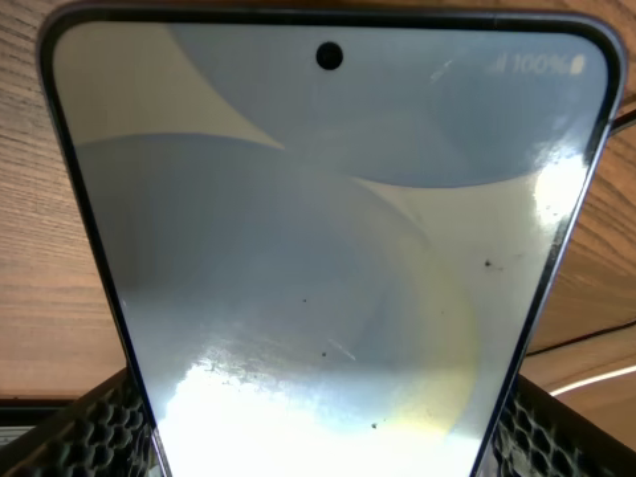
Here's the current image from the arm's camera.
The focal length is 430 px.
Not the pixel distance, the real one: how far is pixel (5, 61) from pixel (386, 192)?

roughly 0.106 metres

Not the pixel distance, the real one: how far is pixel (97, 280) from pixel (383, 362)?

roughly 0.165 metres

Not the pixel distance, the real one: how far is pixel (96, 236) from pixel (147, 285)?

roughly 0.011 metres

In terms of distance from the camera, does pixel (97, 280) exceed pixel (386, 192)?

yes

What distance is pixel (361, 233) from the camera at?

roughly 0.068 metres

depth of pixel (147, 285)

roughly 0.073 metres

Tell me the distance from the viewpoint to pixel (383, 362).

roughly 0.082 metres

Estimate the camera's range to pixel (5, 61).

roughly 0.109 metres

